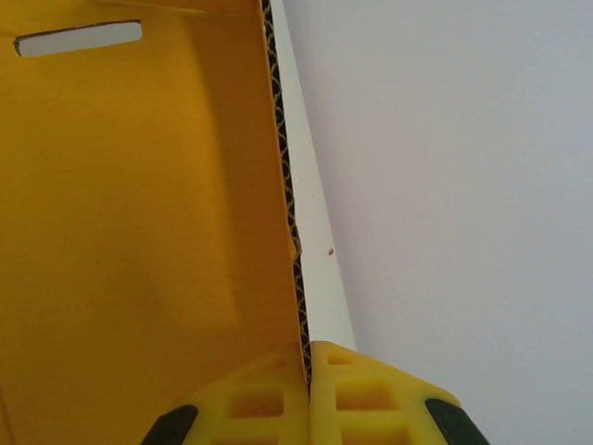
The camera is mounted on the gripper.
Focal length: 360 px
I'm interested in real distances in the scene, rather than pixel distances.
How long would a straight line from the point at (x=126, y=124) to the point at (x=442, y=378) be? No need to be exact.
0.45 meters
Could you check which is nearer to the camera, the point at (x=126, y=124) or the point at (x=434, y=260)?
the point at (x=126, y=124)
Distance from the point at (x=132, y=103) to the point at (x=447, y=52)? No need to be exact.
0.32 meters
